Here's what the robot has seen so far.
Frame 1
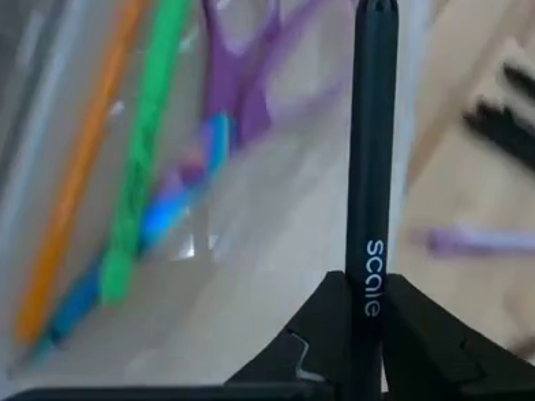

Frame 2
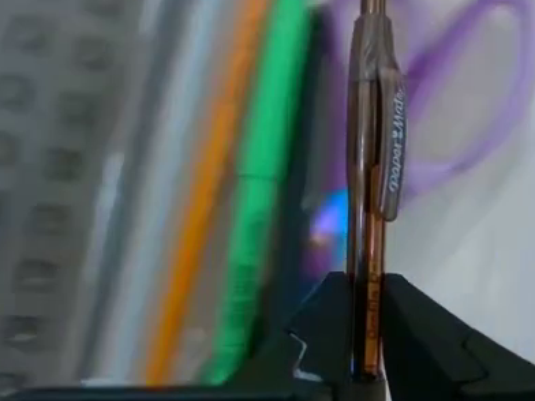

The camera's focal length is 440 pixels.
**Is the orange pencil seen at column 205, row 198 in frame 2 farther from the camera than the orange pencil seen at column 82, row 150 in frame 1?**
no

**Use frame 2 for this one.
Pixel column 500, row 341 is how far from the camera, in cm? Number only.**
16.9

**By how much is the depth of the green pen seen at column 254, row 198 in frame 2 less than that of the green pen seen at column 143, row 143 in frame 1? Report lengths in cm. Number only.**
4.1

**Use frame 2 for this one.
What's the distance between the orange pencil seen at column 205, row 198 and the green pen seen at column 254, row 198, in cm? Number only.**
1.6

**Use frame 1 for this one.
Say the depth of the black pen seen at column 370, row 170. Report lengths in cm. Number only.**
9.3

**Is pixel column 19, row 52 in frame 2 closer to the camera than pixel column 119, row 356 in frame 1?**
yes

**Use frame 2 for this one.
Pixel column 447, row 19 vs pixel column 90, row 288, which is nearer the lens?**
pixel column 90, row 288

